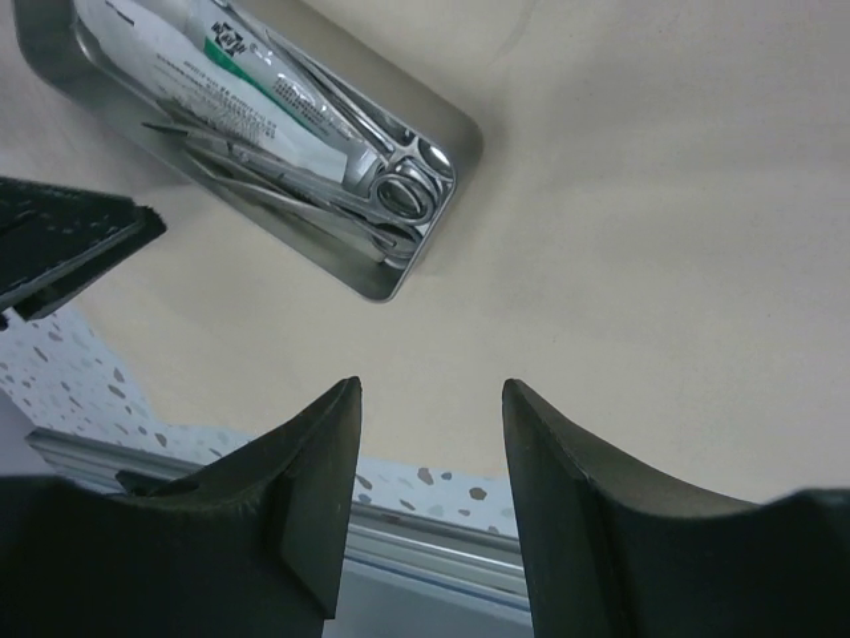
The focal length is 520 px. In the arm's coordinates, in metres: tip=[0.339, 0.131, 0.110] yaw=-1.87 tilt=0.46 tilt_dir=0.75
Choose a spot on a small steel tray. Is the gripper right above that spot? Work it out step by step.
Small steel tray: pixel (69, 65)
Spot straight below the gripper: (524, 240)
Gap right in the picture ≈ -0.222 m
Gap up in the picture ≈ 0.054 m
Picture right, in the arm's axes = (cos(yaw), sin(yaw)) = (cos(-1.87), sin(-1.87)) = (-0.295, -0.956)
Picture up, in the arm's axes = (-sin(yaw), cos(yaw)) = (0.956, -0.295)
Move = gap right × picture right + gap up × picture up = -0.222 × (-0.295, -0.956) + 0.054 × (0.956, -0.295) = (0.117, 0.196) m
New position = tip + move = (0.339, 0.131) + (0.117, 0.196) = (0.456, 0.327) m
Distance to move = √(0.117² + 0.196²) = 0.228 m
Lined up (within 0.02 m)? 0.228 ≥ 0.02, so no
